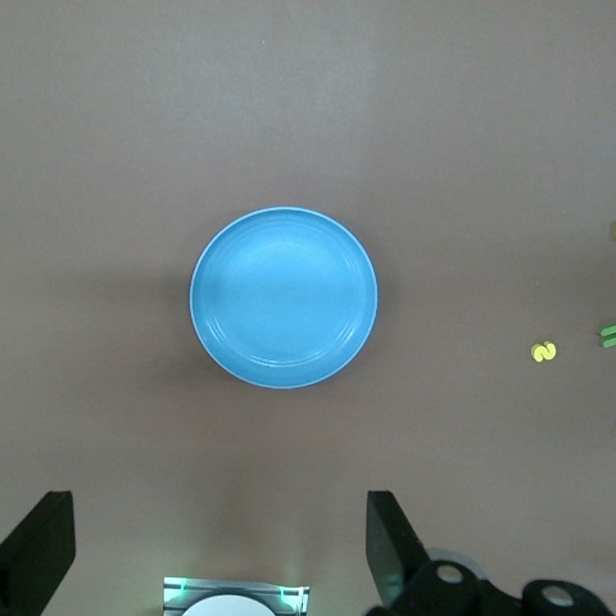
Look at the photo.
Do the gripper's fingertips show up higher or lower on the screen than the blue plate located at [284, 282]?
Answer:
The gripper's fingertips are lower in the camera image.
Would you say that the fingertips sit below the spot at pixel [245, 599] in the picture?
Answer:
No.
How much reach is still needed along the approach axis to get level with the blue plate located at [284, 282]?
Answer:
Something like 37.8 centimetres.
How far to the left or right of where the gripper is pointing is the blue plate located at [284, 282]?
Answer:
That's 4.3 centimetres to the right.
